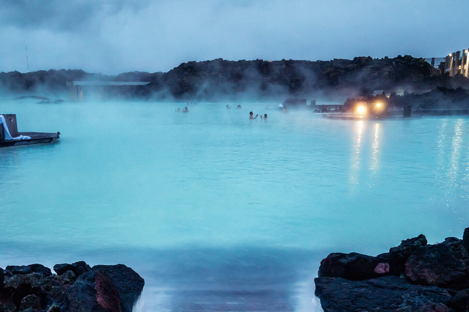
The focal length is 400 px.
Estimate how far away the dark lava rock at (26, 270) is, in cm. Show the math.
Edges: (5, 268), (50, 270)
True size ≈ 36.2 cm
Apparent size = sqrt((50 - 5)^2 + (270 - 268)^2) = 45 px
Depth = focal length * true size / apparent size = 400 * 36.2 / 45 = 321.8 cm
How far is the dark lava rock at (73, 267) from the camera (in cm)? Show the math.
Edges: (55, 271), (90, 267)
True size ≈ 27.8 cm
Apparent size = sqrt((90 - 55)^2 + (271 - 267)^2) = 35 px
Depth = focal length * true size / apparent size = 400 * 27.8 / 35 = 317.7 cm
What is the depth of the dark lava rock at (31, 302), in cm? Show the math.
Edges: (20, 302), (40, 302)
True size ≈ 12.2 cm
Apparent size = 40 - 20 = 20 px
Depth = focal length * true size / apparent size = 400 * 12.2 / 20 = 244.0 cm
